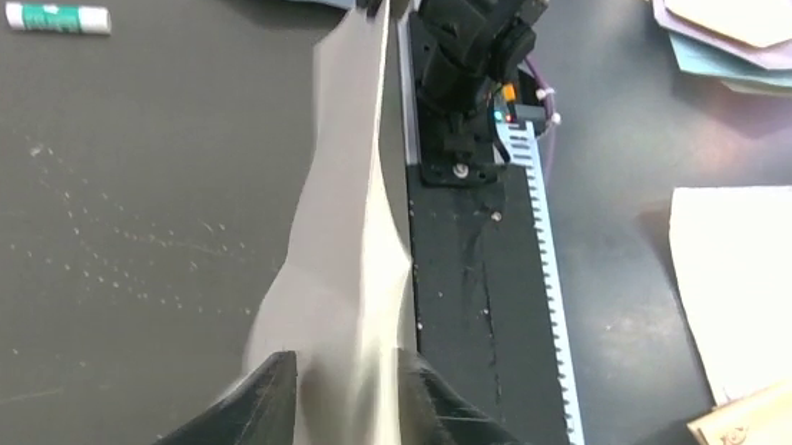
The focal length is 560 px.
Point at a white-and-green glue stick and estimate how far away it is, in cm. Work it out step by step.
Position in the image: (56, 17)
Opposite edges: (5, 15), (110, 21)
Span in pixels = sqrt((110 - 5)^2 + (21 - 15)^2) = 105 px
True span ≈ 8.6 cm
Depth = focal length * true span / span in pixels = 560 * 8.6 / 105 = 45.9 cm
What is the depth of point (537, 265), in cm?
48.2
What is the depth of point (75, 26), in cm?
48.7
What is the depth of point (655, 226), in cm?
51.7
